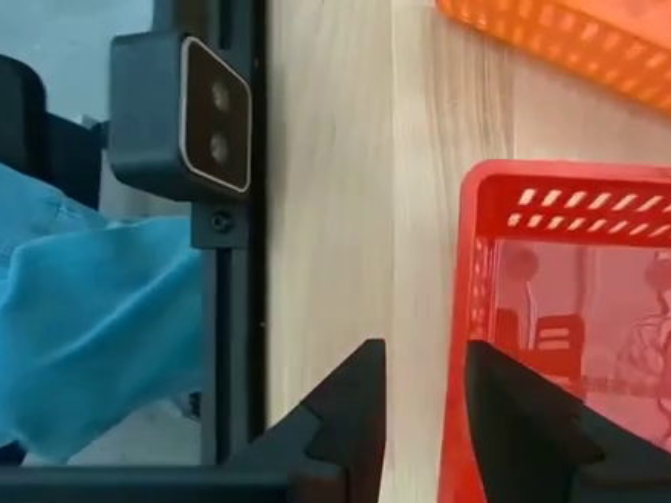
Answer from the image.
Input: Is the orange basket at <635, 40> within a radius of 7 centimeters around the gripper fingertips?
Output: No.
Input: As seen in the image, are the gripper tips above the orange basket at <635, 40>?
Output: No.
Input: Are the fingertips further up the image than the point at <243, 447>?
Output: Yes.
